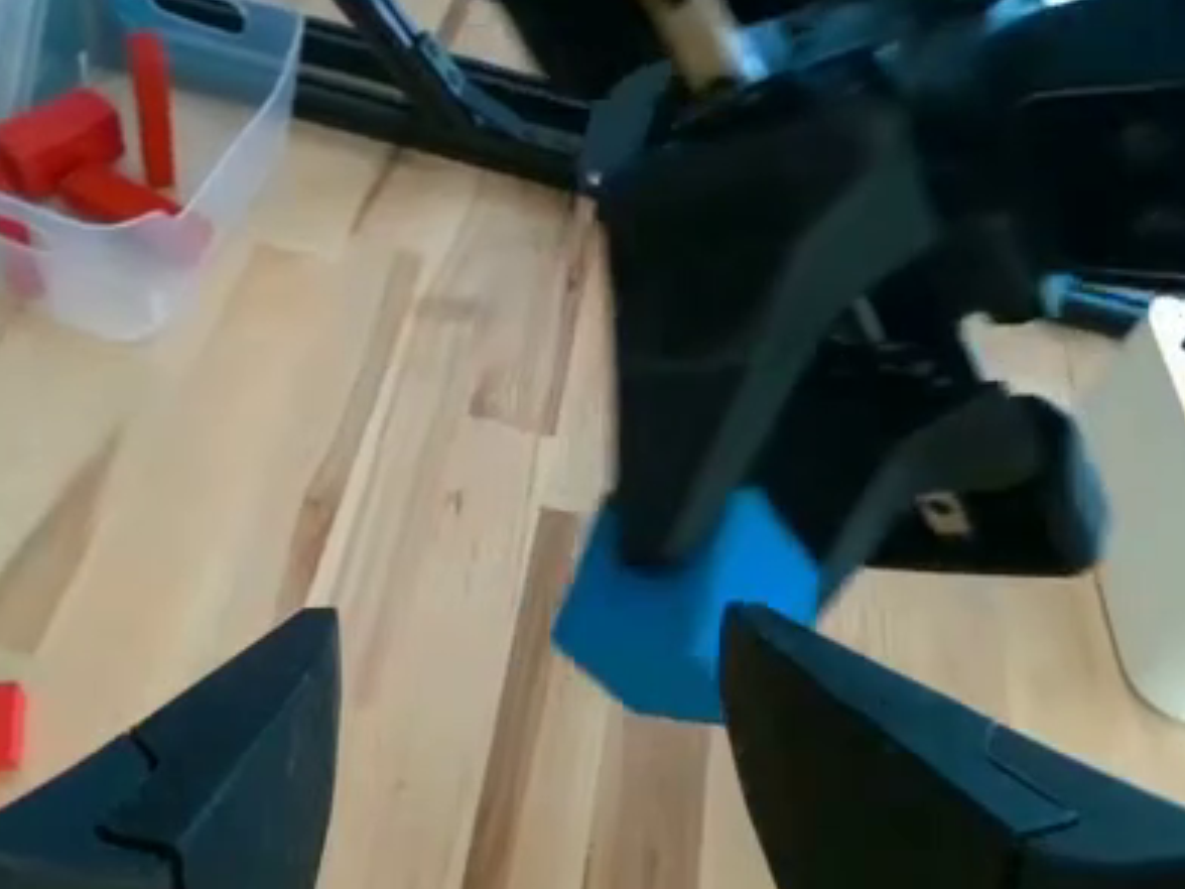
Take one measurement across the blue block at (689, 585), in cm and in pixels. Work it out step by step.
True size ≈ 4.1 cm
Edges: (600, 678), (770, 502)
Apparent size = √((770 - 600)² + (678 - 502)²) = 245 px
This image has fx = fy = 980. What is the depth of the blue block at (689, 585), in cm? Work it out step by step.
Distance = focal length · true size / apparent size = 980 · 4.1 / 245 = 16.4 cm
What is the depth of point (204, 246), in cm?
48.9
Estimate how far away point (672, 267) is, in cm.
18.0
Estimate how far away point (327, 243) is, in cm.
53.0
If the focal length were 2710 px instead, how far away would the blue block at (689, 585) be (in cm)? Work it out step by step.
Distance = focal length · true size / apparent size = 2710 · 4.1 / 245 = 45.4 cm
